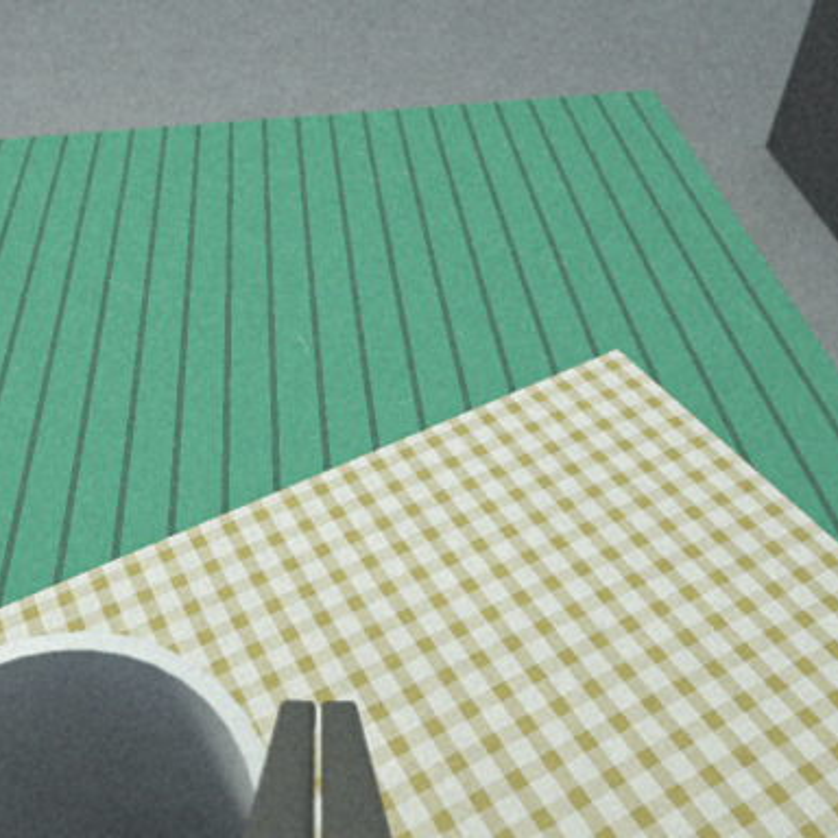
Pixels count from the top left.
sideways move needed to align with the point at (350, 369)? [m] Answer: right 0.010 metres
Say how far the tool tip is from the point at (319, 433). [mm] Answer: 171 millimetres
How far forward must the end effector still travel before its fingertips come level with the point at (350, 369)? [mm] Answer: 195 millimetres
